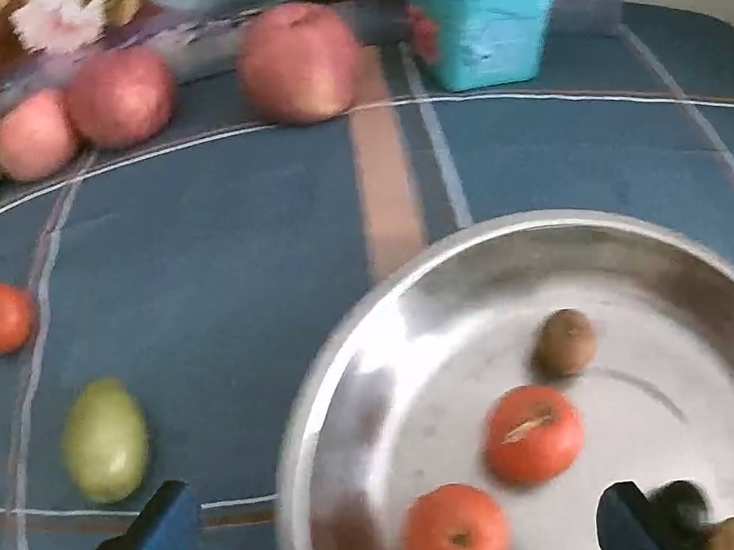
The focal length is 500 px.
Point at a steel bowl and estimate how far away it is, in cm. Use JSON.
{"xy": [701, 384], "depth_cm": 19.1}
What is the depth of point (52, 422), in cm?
19.7
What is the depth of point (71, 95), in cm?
25.0
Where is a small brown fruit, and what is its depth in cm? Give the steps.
Location: (566, 341)
Edge pixels: (556, 376), (578, 310)
Span in the image = √((578 − 556)² + (376 − 310)²) = 70 px
Actual span ≈ 2.8 cm
Depth = focal length × actual span ÷ span in the image = 500 × 2.8 ÷ 70 = 20.0 cm
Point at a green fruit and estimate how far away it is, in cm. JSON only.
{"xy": [104, 439], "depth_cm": 16.5}
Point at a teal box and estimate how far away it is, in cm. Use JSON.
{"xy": [476, 23], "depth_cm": 23.6}
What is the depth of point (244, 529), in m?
0.18
